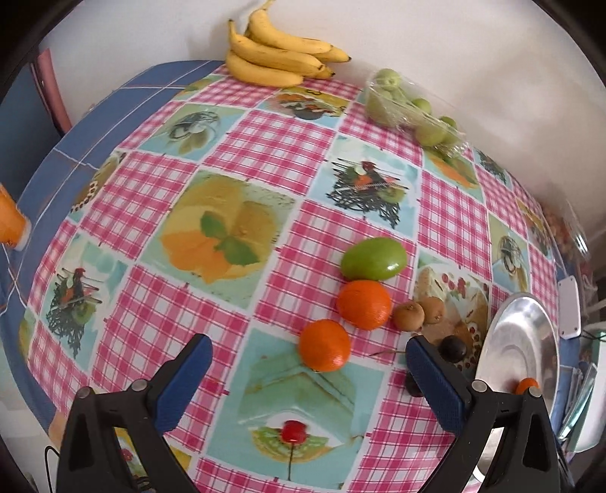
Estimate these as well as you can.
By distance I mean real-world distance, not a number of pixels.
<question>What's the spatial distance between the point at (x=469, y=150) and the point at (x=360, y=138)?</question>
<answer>26.2 cm</answer>
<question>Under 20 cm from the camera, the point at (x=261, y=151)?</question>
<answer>nope</answer>
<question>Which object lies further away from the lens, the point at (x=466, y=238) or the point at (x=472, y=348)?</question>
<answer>the point at (x=466, y=238)</answer>
